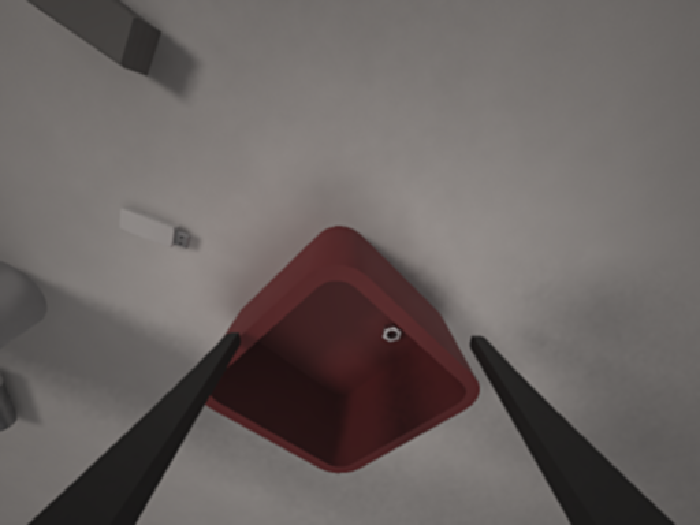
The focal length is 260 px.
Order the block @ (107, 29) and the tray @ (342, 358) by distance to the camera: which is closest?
the block

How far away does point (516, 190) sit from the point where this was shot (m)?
0.127 metres

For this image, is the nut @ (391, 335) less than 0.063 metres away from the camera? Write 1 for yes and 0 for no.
0

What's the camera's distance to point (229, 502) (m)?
0.248 metres

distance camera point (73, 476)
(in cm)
22.7 centimetres

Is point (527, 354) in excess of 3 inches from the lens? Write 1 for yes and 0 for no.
1

